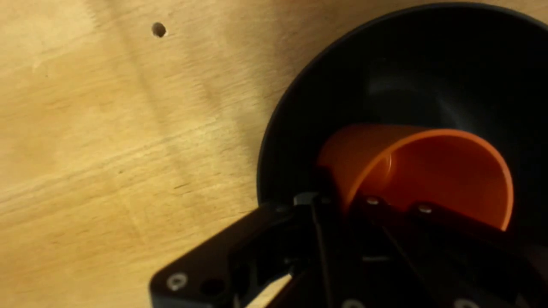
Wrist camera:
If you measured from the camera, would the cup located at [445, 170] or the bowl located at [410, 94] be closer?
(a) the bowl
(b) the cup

b

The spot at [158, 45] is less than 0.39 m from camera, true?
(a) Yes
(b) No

a

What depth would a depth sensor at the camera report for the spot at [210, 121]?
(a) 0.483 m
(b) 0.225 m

b

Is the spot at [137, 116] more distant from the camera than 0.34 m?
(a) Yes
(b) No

b

